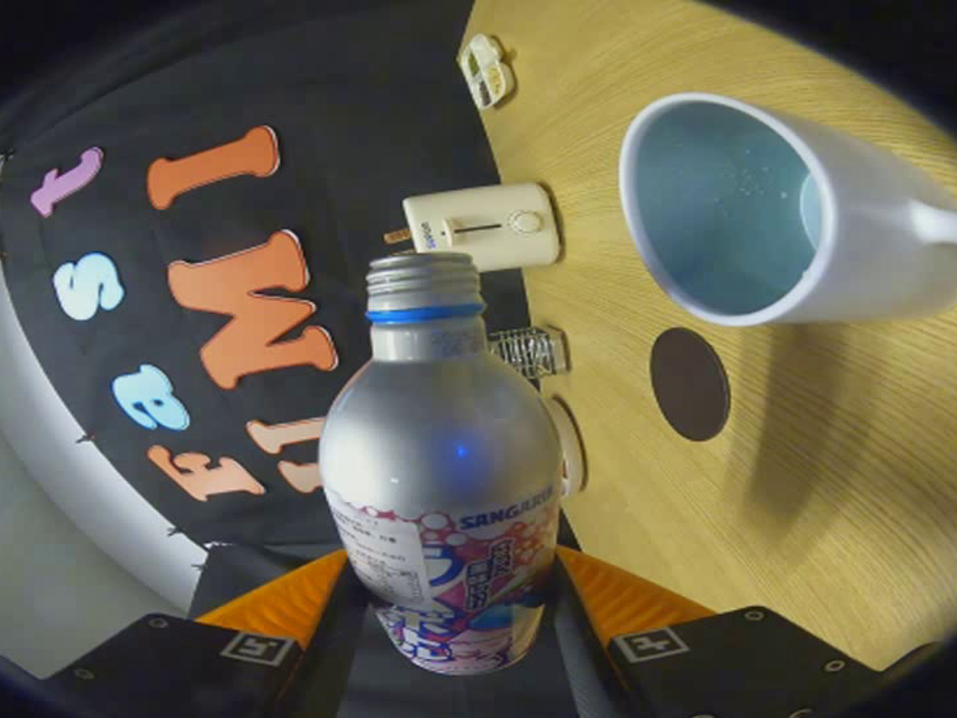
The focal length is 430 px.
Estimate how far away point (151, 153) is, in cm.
53.0
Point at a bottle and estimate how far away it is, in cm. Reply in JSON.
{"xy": [439, 441], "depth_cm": 8.8}
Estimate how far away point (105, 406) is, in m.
0.915
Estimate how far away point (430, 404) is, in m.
0.091
